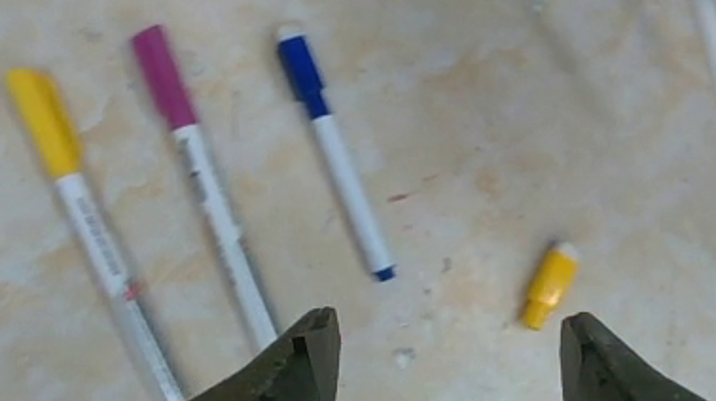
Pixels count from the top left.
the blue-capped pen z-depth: 29.3 cm.
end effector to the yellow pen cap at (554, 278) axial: 11.2 cm.
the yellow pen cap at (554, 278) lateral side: Right.
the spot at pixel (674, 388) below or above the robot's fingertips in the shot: Below.
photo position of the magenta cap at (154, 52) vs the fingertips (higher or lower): Higher.
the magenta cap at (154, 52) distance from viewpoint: 27.7 cm.
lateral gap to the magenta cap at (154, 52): 11.3 cm left.
